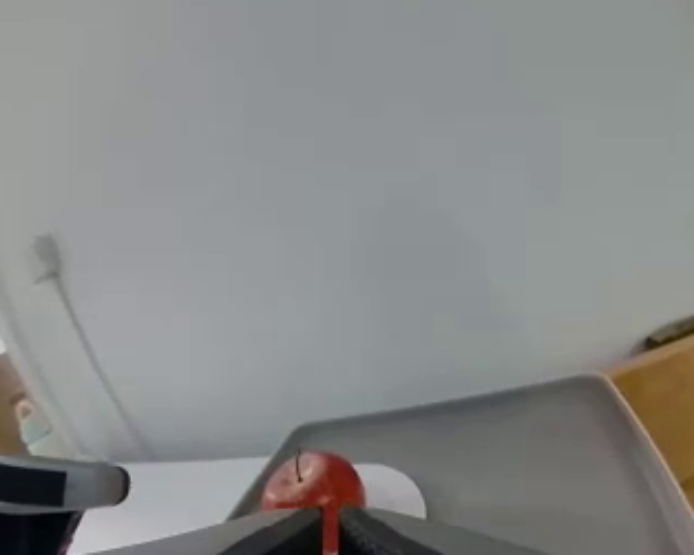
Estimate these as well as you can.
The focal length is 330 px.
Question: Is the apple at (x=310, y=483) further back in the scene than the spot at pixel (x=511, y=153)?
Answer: No

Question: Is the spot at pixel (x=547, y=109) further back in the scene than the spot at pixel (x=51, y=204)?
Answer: No

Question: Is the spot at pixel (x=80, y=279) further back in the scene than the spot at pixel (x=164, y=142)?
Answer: Yes

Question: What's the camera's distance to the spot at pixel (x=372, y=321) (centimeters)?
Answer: I'd say 52.2 cm.

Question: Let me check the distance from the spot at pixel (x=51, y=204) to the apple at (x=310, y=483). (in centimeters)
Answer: Estimated: 79.9 cm.

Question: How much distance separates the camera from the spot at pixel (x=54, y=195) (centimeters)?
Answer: 58.4 cm, roughly.

